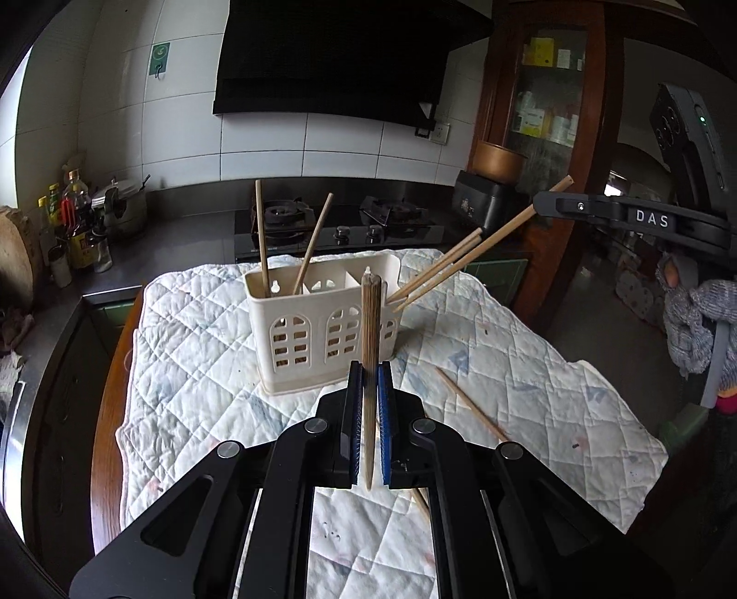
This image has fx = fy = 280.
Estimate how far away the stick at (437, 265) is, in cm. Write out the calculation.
Actual size ~ 14.4 cm
Edges: (387, 304), (480, 234)
Size in the image = sqrt((480 - 387)**2 + (304 - 234)**2) = 116 px
Distance from the camera = focal length * actual size / size in the image = 280 * 14.4 / 116 = 34.8 cm
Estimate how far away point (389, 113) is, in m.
0.97
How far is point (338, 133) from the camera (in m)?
1.01
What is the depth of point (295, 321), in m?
0.29
